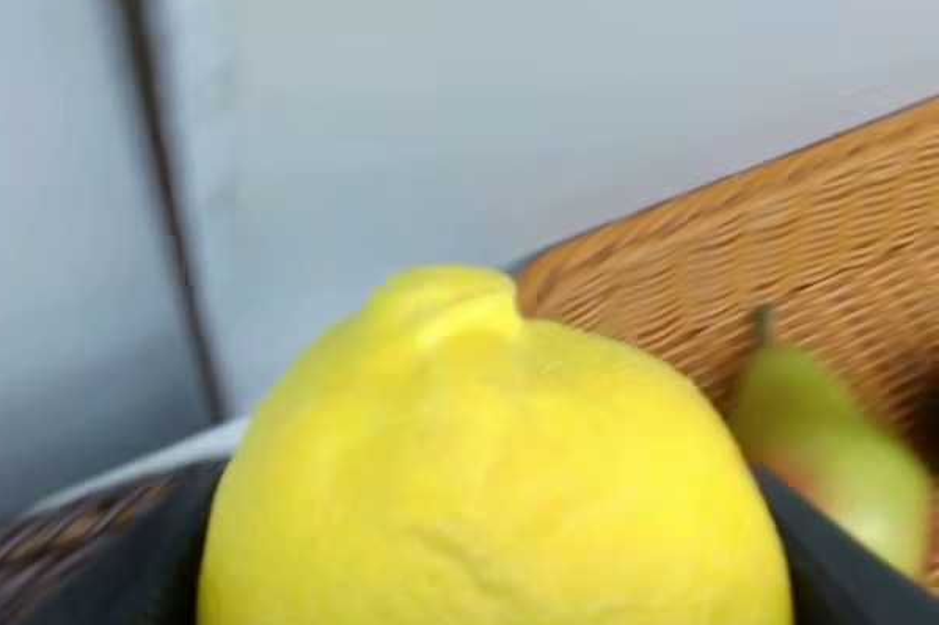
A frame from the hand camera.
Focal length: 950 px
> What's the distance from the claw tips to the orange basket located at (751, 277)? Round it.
25 cm
